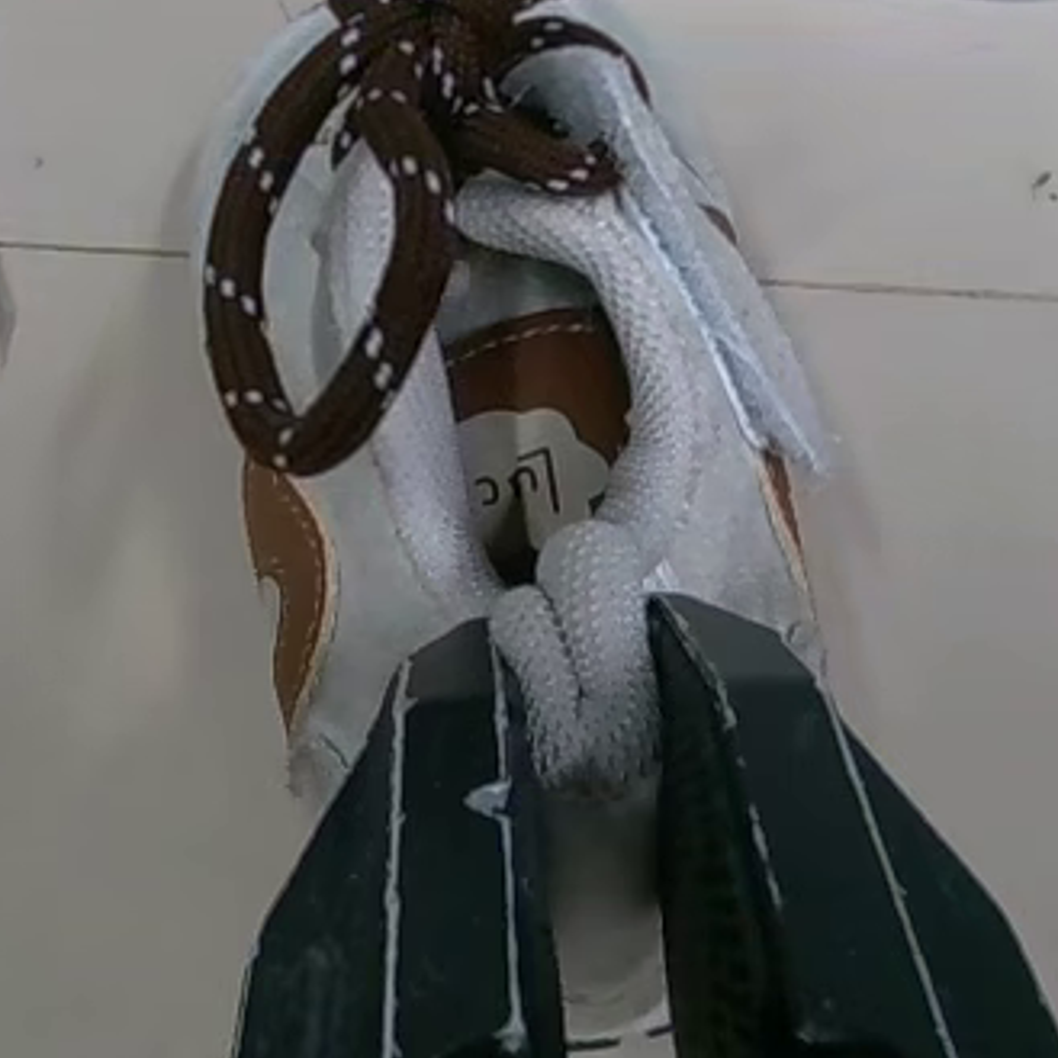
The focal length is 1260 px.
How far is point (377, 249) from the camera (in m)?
0.11
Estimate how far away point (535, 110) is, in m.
0.12
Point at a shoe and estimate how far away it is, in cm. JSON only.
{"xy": [557, 429], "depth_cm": 11.5}
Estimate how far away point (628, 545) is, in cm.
10.0
